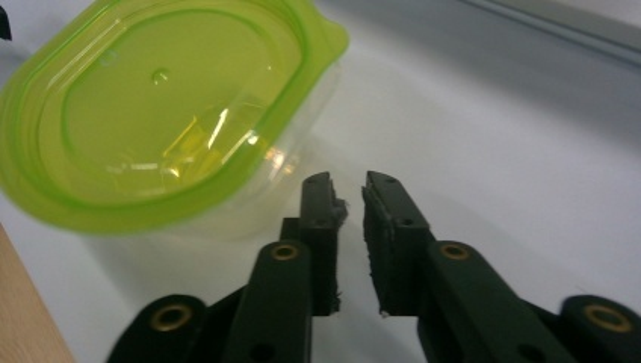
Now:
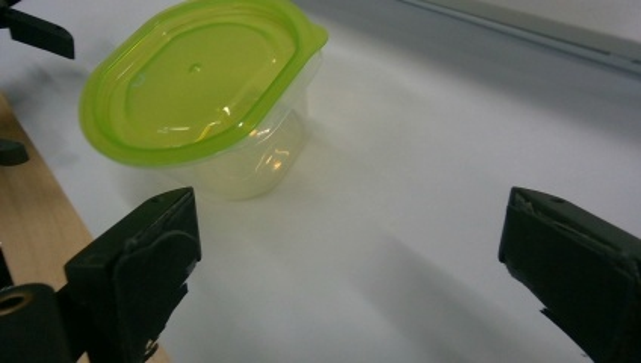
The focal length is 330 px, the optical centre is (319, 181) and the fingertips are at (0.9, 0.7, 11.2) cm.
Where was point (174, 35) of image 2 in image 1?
[131, 24]
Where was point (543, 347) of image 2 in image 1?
out of view
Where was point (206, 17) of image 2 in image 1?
[174, 0]
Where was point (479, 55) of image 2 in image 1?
[508, 57]
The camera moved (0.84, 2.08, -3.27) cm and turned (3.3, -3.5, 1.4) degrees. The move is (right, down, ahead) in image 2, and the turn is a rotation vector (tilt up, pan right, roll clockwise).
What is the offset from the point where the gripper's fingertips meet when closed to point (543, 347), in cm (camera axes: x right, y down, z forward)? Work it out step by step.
Match in image 1: out of view, so can't triangulate
Depth ≈ 11.9 cm
Right of the camera ≈ 8.2 cm
Down from the camera ≈ 6.1 cm
From the fingertips = (right, down, depth) − fingertips = (8.2, 6.1, 11.9) − (0.9, 0.7, 11.2) = (7.3, 5.4, 0.7) cm
Between the fingers? no
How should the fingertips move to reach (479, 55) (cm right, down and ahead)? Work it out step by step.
Match in image 1: (508, 57)
Lens distortion: small
With the camera's turn undone = (508, 57) rotated by (-3.3, 3.5, -1.4) degrees = (529, 69)
Disparity in x = 529 − 479 = 50 px
Pixels from centre = 529 − 319 = 210 px
Depth = (focal length × move right − pixels from centre × move ahead) / disparity = (330 × 0.84 − 210 × (-3.27)) / 50 = (277.2 − (-686.7)) / 50 = 963.9 / 50 = 19.3 cm
Right of the camera = (x − centre x) × depth / focal length = (479 − 319) × 19.3 / 330 = 9.4 cm
Down from the camera = (y − centre y) × depth / focal length = (55 − 181) × 19.3 / 330 = -7.4 cm
From the fingertips = (right, down, depth) − fingertips = (9.4, -7.4, 19.3) − (0.9, 0.7, 11.2) = (8.5, -8.1, 8.1) cm
Between the fingers? no
